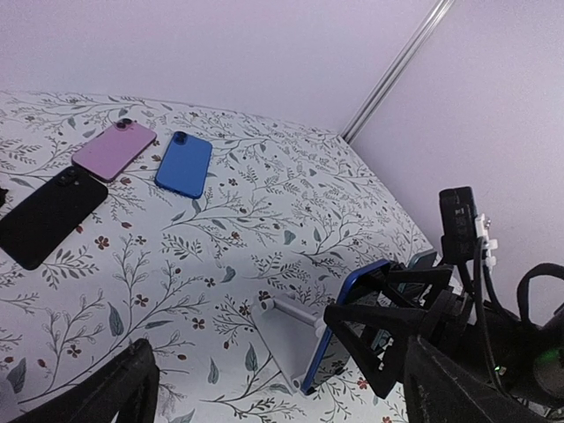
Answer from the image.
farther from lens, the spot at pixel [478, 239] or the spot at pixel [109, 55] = spot at pixel [109, 55]
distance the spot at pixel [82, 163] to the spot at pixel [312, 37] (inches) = 21.0
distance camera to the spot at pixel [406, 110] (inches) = 31.1
